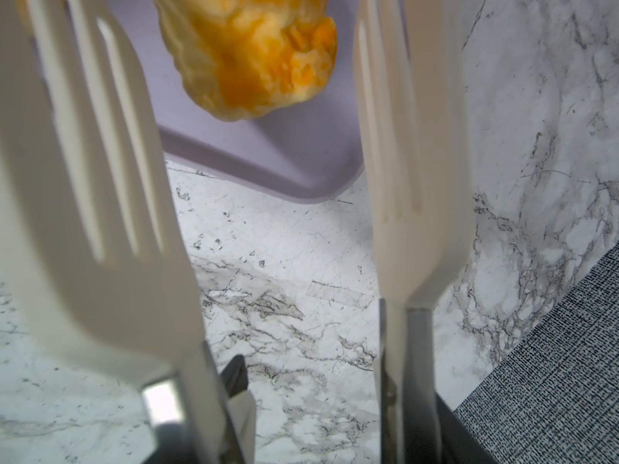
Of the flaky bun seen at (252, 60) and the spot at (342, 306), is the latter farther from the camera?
yes
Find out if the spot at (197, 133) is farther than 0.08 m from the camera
yes
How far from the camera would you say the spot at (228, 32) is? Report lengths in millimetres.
79 mm
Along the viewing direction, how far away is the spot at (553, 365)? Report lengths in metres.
0.341 m
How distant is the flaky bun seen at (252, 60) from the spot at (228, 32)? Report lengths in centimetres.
0.9 cm
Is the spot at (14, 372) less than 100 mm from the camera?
no
